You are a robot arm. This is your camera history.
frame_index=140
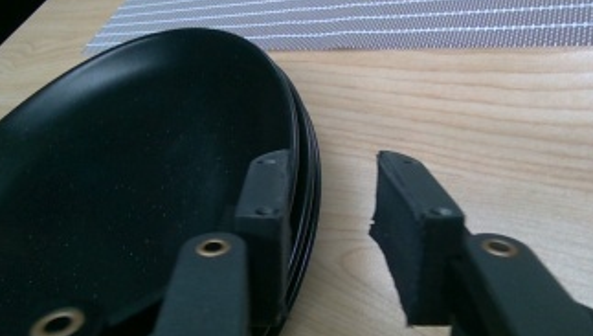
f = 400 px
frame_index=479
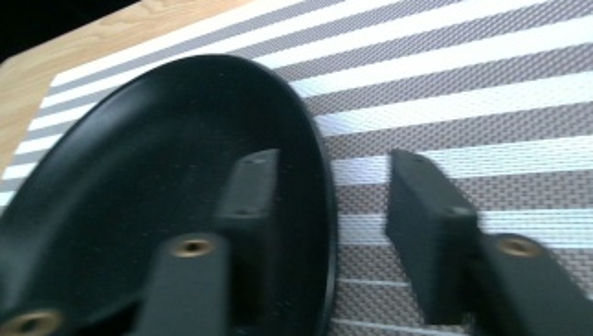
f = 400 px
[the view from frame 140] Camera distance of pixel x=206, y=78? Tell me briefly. 19.8cm or so.
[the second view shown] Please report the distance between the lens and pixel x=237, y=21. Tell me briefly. 24.4cm from the camera.
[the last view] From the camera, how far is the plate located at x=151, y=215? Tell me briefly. It's roughly 19.0cm from the lens.
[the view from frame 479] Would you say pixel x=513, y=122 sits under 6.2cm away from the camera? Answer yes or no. No.
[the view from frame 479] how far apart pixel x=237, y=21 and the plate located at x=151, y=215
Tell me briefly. Somewhere around 13.0cm.
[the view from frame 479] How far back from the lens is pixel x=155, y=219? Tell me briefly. 18.8cm or so.
